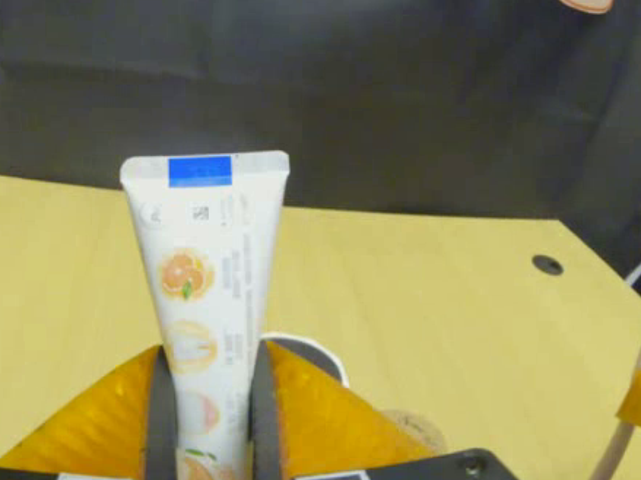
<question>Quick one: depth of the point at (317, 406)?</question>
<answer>11.4 centimeters or so.</answer>
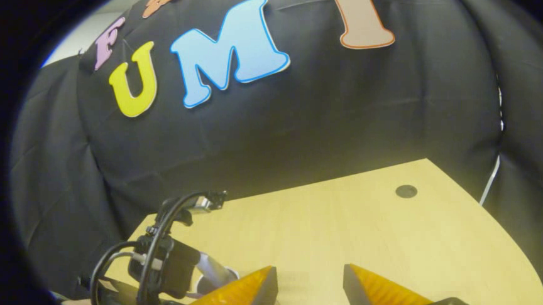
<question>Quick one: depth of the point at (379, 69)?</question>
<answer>43.4 centimeters or so.</answer>
